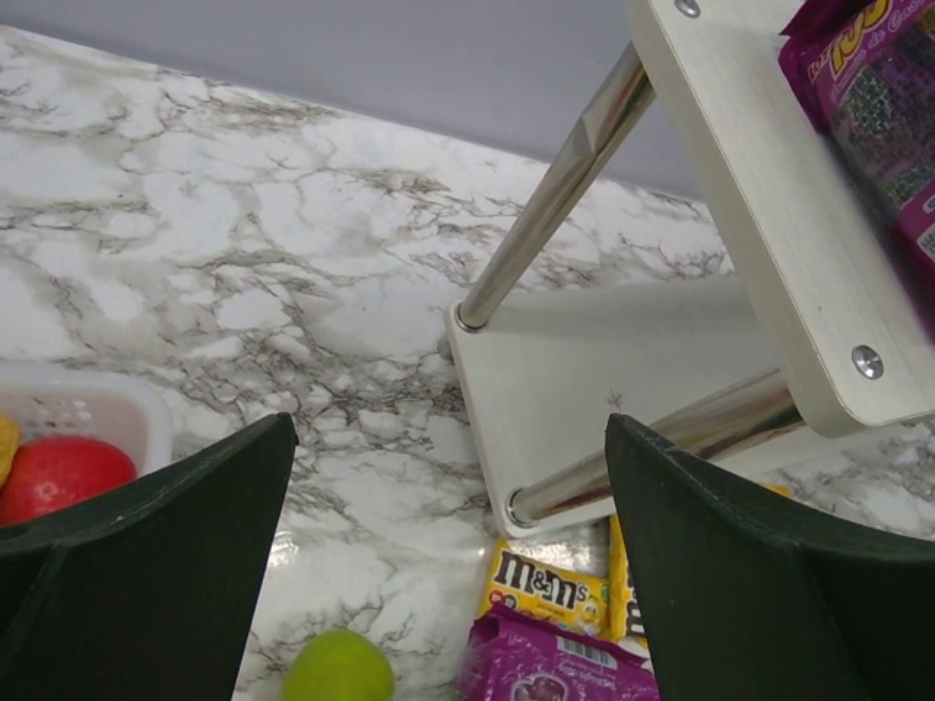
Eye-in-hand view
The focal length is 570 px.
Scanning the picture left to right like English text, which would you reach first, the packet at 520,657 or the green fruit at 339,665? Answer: the green fruit
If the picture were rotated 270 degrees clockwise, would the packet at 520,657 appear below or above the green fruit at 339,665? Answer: above
